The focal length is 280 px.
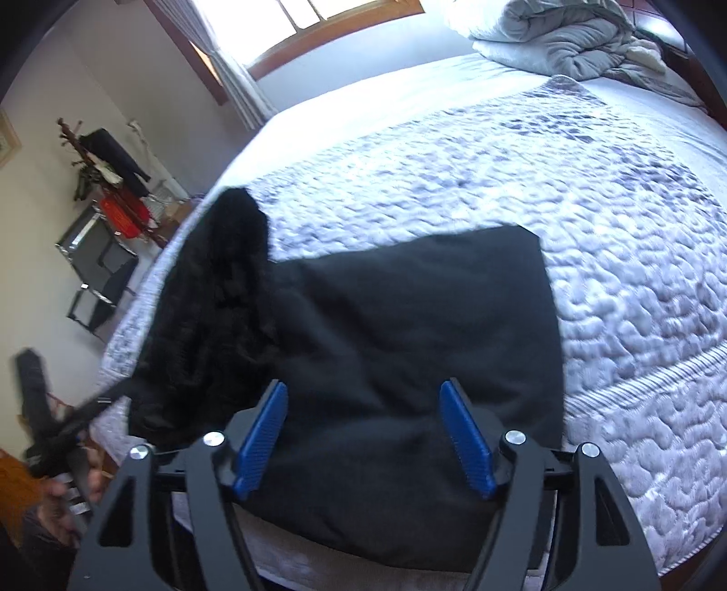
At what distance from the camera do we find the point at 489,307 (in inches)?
6.30

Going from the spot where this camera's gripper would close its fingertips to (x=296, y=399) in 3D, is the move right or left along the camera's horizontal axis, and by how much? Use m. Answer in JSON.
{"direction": "left", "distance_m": 0.045}

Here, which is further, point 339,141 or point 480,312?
point 339,141

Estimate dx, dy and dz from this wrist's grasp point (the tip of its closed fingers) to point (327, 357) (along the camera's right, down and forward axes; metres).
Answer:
(-0.025, -0.006, 0.052)

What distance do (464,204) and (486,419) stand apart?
26.9 centimetres

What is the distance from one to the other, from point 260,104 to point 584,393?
2.353m

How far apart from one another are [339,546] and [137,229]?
2615 millimetres

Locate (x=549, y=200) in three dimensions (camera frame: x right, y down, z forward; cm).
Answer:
(19.7, -11.7, 23.3)

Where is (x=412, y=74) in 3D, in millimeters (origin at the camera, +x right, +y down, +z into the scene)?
(211, -1022, 877)

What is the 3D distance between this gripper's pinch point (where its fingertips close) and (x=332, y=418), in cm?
4.7

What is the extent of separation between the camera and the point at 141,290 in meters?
0.615

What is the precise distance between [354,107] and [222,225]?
91.7 cm

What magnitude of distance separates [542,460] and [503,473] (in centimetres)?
1.2

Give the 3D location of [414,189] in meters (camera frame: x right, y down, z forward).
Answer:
(0.068, -0.160, 0.343)

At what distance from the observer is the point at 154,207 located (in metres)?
1.889

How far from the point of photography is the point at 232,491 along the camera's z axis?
5.7 centimetres

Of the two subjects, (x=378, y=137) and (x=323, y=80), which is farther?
(x=323, y=80)

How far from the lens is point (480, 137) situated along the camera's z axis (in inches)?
14.93

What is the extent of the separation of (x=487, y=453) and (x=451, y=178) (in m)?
0.347

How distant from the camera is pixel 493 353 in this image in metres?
0.147

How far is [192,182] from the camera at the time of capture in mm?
2314

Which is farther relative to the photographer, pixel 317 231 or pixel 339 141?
pixel 339 141

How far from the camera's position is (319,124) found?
2.691 feet

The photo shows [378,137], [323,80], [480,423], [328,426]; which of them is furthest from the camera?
[323,80]

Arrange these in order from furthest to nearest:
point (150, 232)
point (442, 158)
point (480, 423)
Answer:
point (150, 232) → point (442, 158) → point (480, 423)

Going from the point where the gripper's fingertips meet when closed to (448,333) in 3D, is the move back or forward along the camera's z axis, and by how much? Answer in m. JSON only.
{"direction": "forward", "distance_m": 0.031}

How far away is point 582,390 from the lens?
147 millimetres
